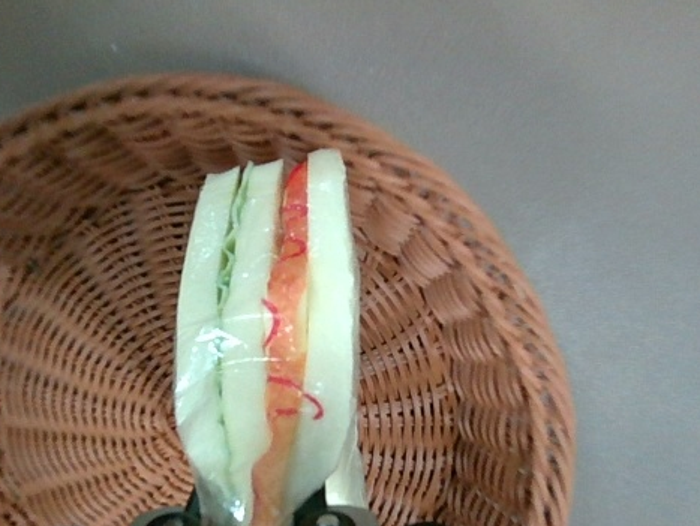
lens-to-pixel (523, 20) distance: 9.8 in
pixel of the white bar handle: not in the image
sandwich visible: yes
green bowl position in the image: can't see any green bowl
